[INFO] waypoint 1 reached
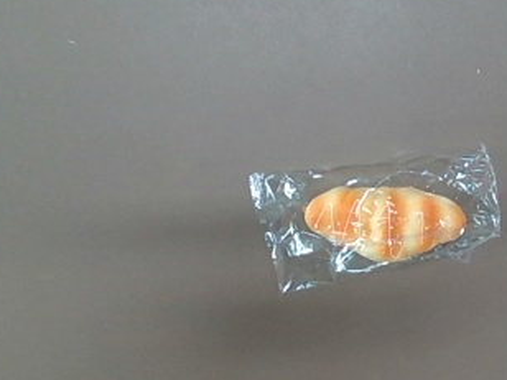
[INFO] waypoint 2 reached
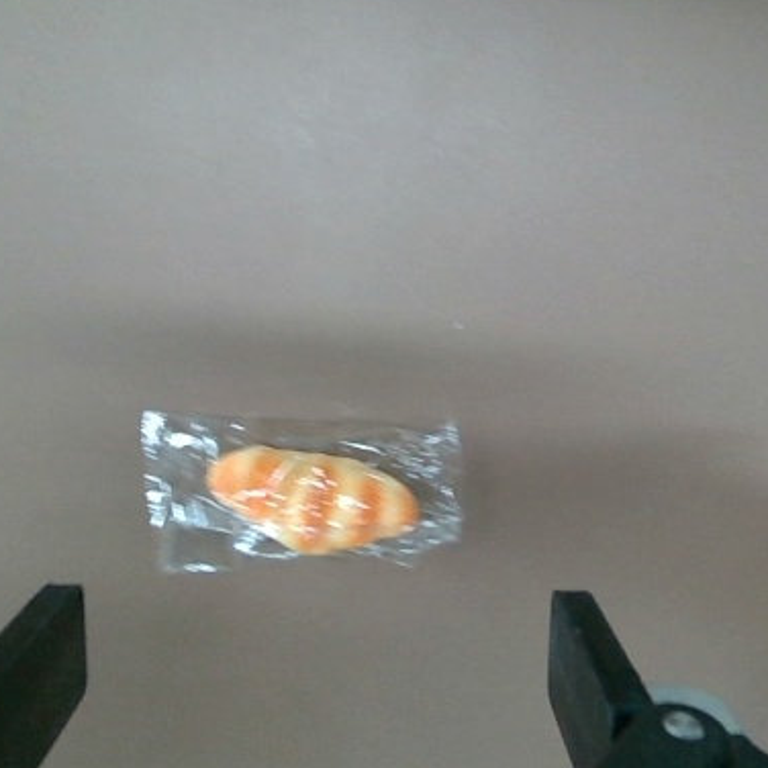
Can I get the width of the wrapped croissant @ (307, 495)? about 6.5cm
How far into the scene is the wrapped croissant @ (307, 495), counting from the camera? about 49.5cm
